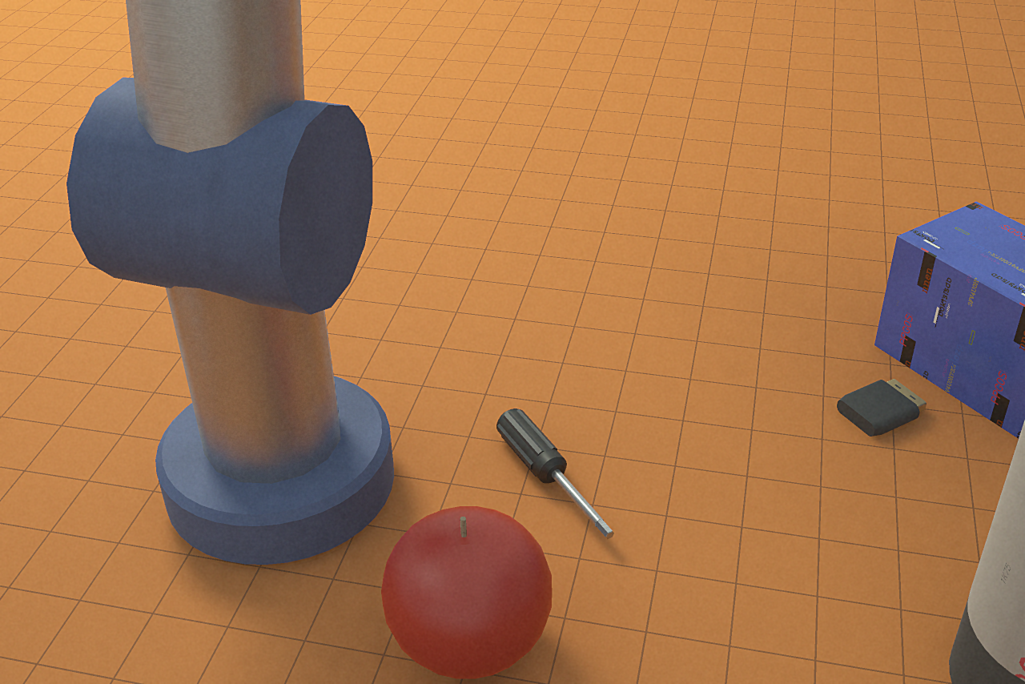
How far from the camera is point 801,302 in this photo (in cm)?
76.4

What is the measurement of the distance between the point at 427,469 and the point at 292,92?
0.768ft

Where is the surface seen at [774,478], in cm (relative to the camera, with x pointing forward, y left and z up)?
(63.3, -14.1, -7.3)

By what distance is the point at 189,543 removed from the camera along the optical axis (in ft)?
1.954

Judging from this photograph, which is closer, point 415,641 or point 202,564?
point 415,641

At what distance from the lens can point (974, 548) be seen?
0.590 m

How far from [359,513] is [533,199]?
1.166 ft

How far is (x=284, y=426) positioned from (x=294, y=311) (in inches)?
3.04

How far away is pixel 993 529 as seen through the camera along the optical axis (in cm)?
47.9

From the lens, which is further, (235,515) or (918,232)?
(918,232)

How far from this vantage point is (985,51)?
1.080m

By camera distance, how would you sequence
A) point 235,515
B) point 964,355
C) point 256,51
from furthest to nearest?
point 964,355 → point 235,515 → point 256,51

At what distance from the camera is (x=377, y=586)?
57.6 cm

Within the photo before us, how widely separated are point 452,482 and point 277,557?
104mm

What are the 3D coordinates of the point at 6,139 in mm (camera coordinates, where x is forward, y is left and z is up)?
(971, 418, 167)

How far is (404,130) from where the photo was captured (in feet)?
3.191

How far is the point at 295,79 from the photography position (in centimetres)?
49.6

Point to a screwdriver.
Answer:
(543, 459)
